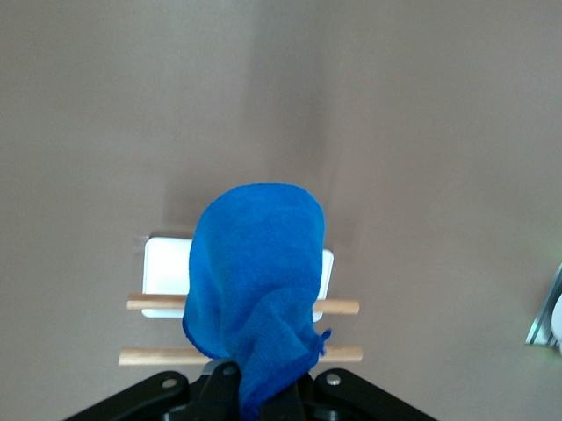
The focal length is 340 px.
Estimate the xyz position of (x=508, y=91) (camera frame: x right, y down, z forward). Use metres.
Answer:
(0.303, -0.165, 0.453)

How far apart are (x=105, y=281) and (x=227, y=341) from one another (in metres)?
0.357

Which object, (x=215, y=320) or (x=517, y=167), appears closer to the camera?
(x=215, y=320)

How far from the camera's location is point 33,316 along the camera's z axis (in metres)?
0.407

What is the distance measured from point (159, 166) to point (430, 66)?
0.354 m

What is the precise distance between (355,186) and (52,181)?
1.172 ft

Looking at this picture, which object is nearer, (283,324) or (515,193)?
(283,324)

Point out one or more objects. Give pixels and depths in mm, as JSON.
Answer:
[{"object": "royal-blue towel", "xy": [255, 272], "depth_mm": 128}]

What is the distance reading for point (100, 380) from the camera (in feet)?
1.466

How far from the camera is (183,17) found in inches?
14.09

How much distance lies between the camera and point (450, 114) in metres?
0.446

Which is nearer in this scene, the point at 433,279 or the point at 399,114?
the point at 399,114

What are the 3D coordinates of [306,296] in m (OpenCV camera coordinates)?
(0.009, 0.031, 0.126)

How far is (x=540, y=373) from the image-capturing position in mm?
615

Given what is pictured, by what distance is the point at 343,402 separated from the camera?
0.325 feet

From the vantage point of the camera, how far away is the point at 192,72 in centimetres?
37.3

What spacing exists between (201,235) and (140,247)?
0.936 feet

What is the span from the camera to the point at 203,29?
36.4 centimetres
